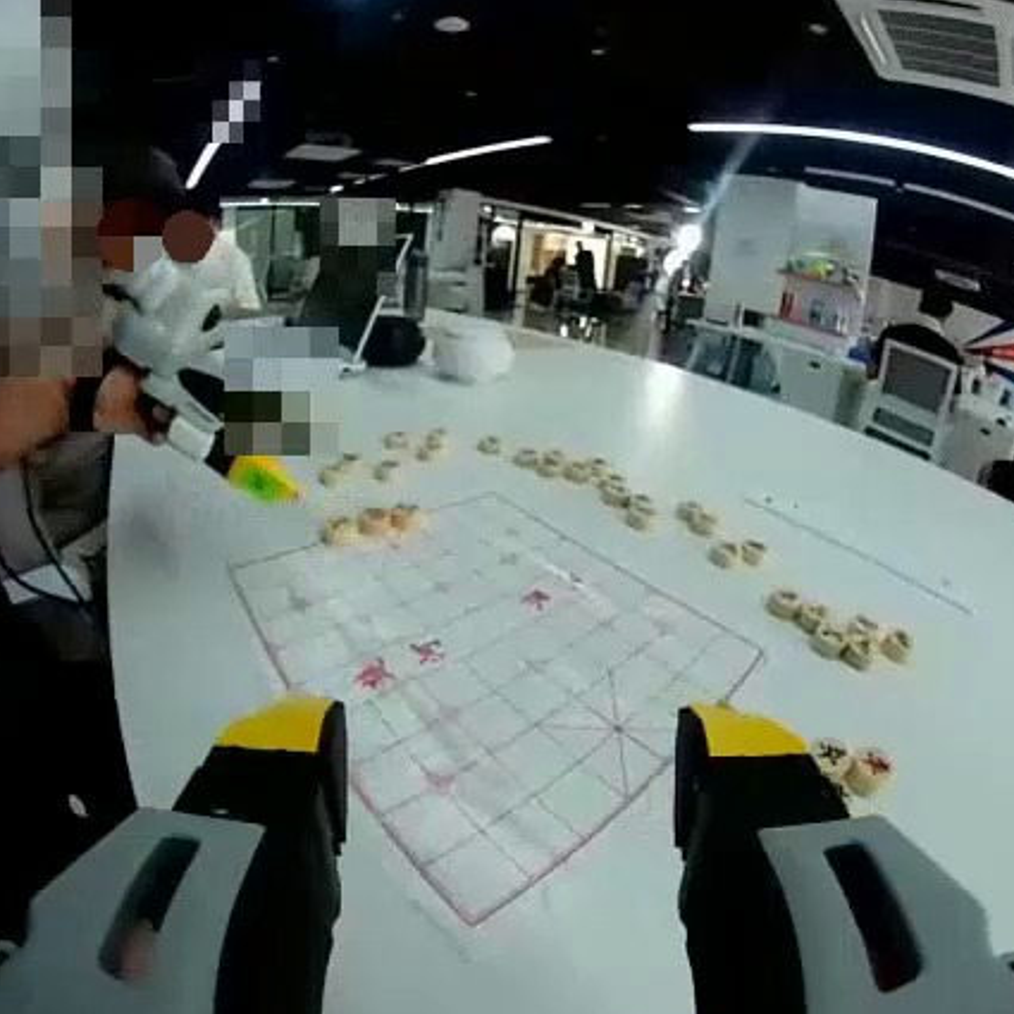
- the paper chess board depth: 0.252 metres.
